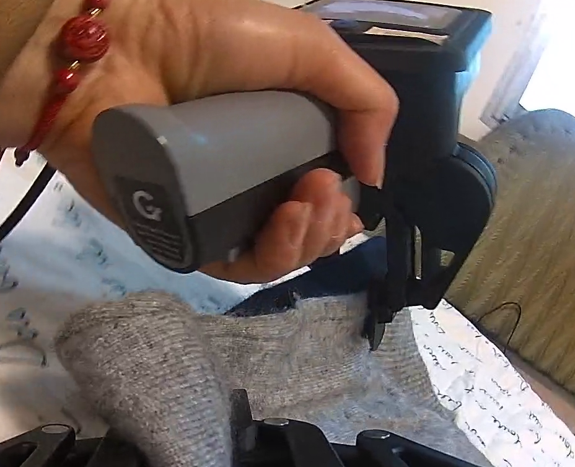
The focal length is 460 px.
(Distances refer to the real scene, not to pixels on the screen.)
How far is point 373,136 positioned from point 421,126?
3.9 cm

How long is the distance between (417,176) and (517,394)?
0.437 m

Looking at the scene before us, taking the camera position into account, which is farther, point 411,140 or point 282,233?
point 411,140

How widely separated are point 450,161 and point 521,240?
89.1 cm

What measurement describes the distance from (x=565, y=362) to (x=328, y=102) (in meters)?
1.216

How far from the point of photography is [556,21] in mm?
941

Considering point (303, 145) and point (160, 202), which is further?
point (303, 145)

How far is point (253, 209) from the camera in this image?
5.66 inches

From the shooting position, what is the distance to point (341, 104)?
0.163m

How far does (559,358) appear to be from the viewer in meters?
1.049

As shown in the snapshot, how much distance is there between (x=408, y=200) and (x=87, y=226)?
190 mm

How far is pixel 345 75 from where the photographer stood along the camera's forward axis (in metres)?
0.156

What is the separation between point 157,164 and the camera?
0.393ft

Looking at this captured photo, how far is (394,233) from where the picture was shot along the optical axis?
0.237 metres

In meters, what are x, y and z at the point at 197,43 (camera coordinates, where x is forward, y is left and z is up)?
(0.137, 0.027, 0.061)

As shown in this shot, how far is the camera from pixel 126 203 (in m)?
0.134

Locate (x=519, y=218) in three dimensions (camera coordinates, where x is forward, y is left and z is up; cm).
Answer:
(95.3, -52.5, 4.7)

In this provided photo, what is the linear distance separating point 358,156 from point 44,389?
0.144 m

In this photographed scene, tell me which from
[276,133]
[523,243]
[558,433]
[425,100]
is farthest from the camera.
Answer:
[523,243]

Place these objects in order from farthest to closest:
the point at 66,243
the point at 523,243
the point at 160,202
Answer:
the point at 523,243
the point at 66,243
the point at 160,202

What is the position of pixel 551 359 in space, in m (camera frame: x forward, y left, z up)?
(1.050, -0.711, -0.301)

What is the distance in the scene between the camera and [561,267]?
98.2 cm

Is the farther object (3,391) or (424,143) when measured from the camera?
(424,143)
